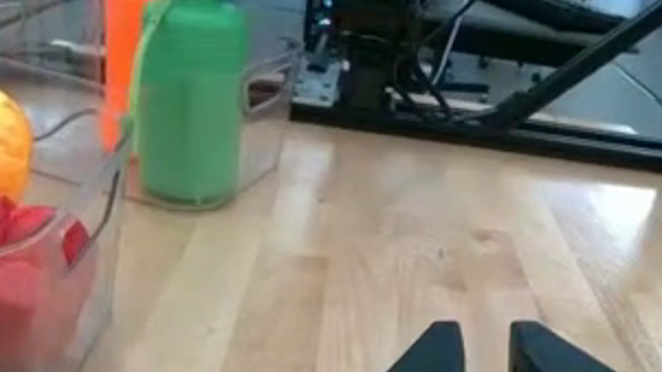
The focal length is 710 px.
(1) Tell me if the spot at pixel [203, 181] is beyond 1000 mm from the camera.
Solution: No
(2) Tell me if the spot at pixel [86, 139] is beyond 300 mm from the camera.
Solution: Yes
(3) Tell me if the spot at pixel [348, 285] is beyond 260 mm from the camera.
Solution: Yes
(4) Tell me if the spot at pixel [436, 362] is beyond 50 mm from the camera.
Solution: Yes
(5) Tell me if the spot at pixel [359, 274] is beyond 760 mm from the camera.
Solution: No
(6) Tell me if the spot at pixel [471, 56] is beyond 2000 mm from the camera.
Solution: No
